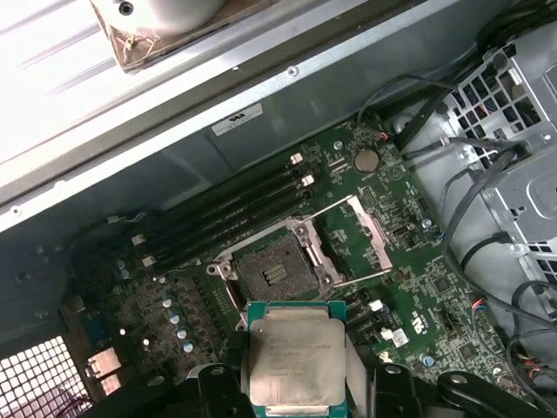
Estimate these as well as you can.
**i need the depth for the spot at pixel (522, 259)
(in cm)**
About 31 centimeters from the camera.

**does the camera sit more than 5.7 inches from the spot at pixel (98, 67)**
Yes.

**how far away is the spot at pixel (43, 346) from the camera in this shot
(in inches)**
It's about 9 inches away.

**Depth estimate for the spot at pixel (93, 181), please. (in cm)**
It's roughly 15 centimeters from the lens.

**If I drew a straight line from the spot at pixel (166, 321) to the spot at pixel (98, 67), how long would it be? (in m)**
~0.26 meters

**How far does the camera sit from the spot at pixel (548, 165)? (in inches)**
It's roughly 8 inches from the lens.

